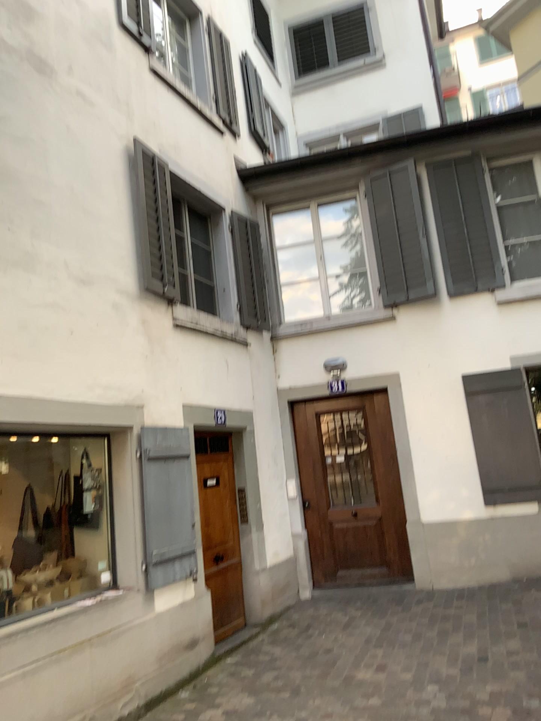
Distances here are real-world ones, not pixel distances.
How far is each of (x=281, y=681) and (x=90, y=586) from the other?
1.53 m

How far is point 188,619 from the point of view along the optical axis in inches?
191

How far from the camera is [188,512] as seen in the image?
16.2 ft

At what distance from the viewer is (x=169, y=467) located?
4.81 m

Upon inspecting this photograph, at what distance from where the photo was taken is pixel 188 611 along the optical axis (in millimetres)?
4859

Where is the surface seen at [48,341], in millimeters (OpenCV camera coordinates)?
(-1480, -117, 3982)

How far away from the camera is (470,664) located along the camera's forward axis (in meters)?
4.11

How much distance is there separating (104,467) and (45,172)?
222 cm

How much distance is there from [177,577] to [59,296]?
2368mm

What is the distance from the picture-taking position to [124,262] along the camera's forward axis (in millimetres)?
4922

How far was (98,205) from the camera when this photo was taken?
15.6 ft

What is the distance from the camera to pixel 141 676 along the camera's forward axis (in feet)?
13.9

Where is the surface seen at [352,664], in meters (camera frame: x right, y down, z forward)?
(0.60, 2.27, 4.45)

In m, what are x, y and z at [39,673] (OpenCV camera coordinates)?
(-1.33, 1.81, 3.45)

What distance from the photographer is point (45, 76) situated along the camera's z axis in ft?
14.3
